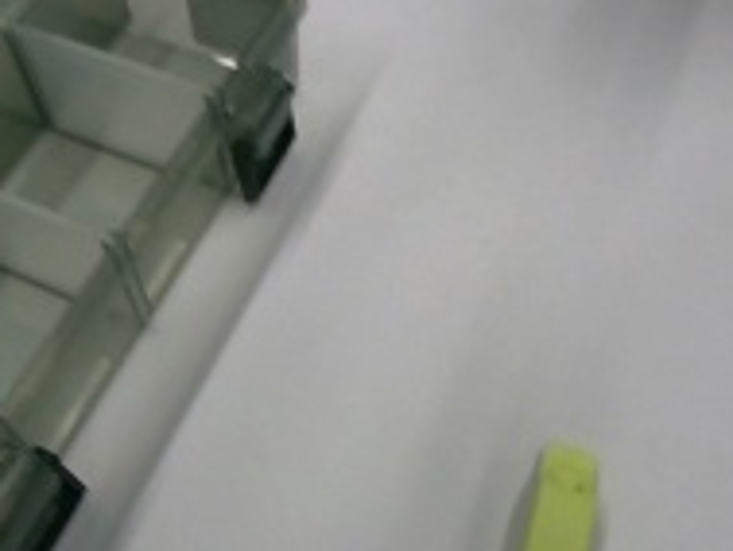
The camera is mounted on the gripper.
Prompt: Which one is less deep in the scene, the spot at pixel (688, 21) or the spot at pixel (164, 525)?
Response: The spot at pixel (164, 525)

Prompt: Estimate the camera's range to the spot at pixel (525, 537). A rough figure will do.
Response: 8 in

Prompt: Measure how far the spot at pixel (525, 537) and the spot at pixel (688, 21) are from each other. A rough figure will do.
Response: 8 in

Prompt: Along the viewing direction, how far away is the spot at pixel (564, 393)? A rough figure will do.
Response: 9 in

